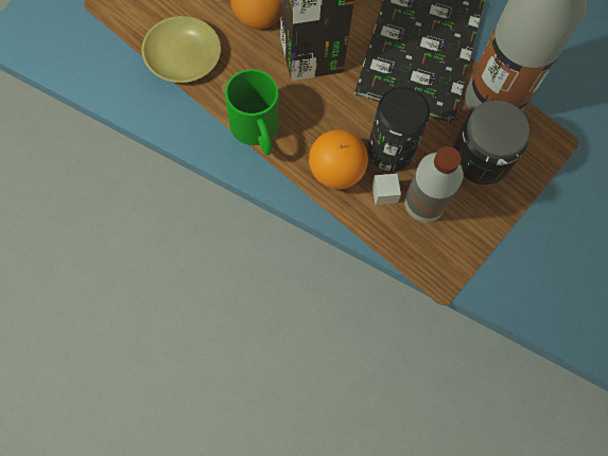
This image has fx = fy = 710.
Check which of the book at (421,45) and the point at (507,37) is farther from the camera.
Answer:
The book at (421,45)
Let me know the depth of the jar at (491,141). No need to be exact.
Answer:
0.90 m
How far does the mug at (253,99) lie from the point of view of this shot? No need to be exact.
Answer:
1.00 m
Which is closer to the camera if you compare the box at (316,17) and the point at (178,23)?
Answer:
The box at (316,17)
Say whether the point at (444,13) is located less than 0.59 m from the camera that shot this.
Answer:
No
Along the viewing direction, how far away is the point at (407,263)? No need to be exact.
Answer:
0.94 m
